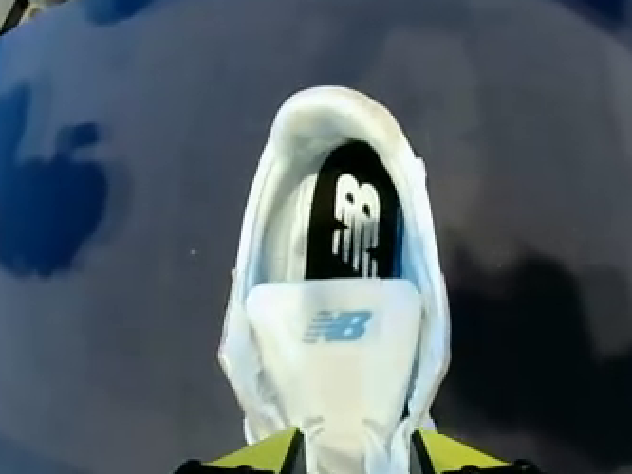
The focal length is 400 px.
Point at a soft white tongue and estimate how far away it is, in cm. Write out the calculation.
Position in the image: (334, 338)
Endpoints: (270, 380), (408, 380)
Apparent span = 408 - 270 = 138 px
Actual span ≈ 5.9 cm
Distance from the camera = focal length × actual span / apparent span = 400 × 5.9 / 138 = 17.1 cm
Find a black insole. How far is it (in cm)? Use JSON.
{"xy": [355, 205], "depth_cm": 21.8}
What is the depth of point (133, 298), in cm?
27.2
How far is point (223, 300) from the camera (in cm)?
26.7
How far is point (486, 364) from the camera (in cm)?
25.2
